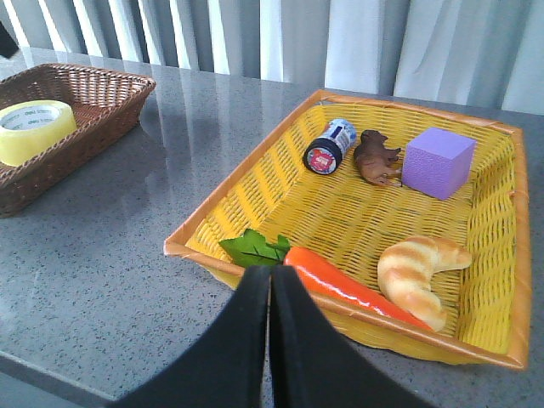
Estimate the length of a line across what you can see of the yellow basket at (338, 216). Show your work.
Actual size ≈ 29.0 cm
Edges: (212, 192), (529, 253)
Apparent size = √((529 − 212)² + (253 − 192)²) = 323 px
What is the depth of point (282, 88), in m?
0.834
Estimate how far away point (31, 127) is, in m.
0.624
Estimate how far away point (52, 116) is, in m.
0.633
